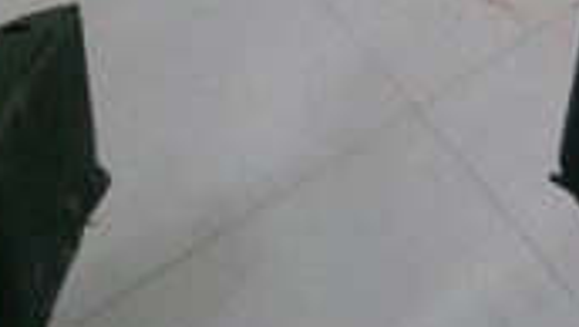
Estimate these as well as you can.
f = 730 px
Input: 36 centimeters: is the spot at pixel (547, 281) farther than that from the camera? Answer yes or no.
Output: No
